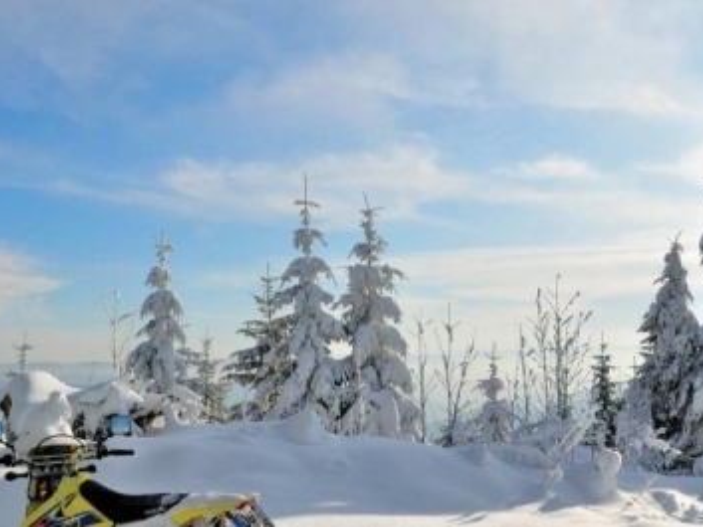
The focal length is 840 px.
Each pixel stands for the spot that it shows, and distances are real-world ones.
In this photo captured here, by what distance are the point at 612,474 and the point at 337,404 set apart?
11.5 metres

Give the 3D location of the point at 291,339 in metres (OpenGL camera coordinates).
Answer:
(-1.46, -1.88, -20.93)

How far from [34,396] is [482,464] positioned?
5348 millimetres

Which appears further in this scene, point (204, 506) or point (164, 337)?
point (164, 337)

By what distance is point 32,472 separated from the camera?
392 centimetres

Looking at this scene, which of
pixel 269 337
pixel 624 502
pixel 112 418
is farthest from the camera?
pixel 269 337

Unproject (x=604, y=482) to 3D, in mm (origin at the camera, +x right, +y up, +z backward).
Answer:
(2962, -2570, -9605)

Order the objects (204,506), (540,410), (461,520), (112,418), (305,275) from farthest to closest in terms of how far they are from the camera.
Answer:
(305,275) → (540,410) → (461,520) → (112,418) → (204,506)

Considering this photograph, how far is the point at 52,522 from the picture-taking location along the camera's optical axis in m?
3.71

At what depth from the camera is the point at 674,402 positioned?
21.6m

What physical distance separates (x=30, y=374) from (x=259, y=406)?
517 inches

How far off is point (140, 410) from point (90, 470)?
7626mm

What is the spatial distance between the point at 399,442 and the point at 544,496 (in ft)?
6.41

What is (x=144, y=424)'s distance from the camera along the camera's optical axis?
445 inches

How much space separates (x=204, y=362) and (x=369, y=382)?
15189mm

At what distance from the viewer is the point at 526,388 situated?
1568cm

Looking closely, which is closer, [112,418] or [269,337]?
[112,418]

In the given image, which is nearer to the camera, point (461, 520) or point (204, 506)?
point (204, 506)

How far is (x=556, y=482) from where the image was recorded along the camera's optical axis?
9650mm

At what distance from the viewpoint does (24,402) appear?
33.0 ft

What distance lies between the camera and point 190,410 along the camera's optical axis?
13878 millimetres

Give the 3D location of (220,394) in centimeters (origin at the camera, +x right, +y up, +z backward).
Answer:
(-550, -555, -3584)

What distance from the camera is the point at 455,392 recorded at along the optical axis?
56.6ft
